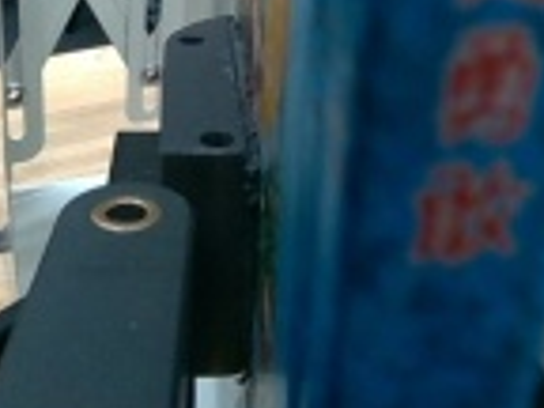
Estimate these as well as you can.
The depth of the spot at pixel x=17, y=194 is 330 mm.
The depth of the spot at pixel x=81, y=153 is 360 mm.
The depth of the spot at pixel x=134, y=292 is 68 mm.
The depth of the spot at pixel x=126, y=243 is 74 mm.
